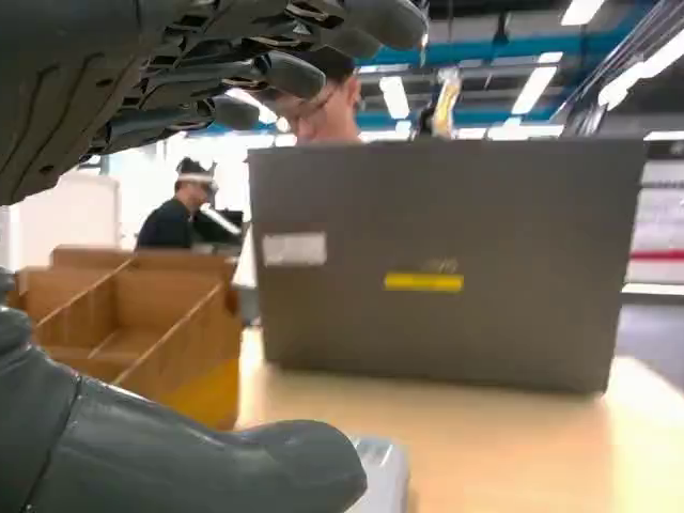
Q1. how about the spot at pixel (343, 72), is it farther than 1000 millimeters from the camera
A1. No.

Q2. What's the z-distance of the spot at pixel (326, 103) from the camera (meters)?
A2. 0.853 meters.

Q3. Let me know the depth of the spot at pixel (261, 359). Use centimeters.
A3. 50.6 centimeters.

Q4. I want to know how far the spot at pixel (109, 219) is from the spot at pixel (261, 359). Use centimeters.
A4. 43.0 centimeters.

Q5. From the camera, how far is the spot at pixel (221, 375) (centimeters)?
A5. 34.4 centimeters.

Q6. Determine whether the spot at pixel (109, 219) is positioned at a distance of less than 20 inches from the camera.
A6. No.

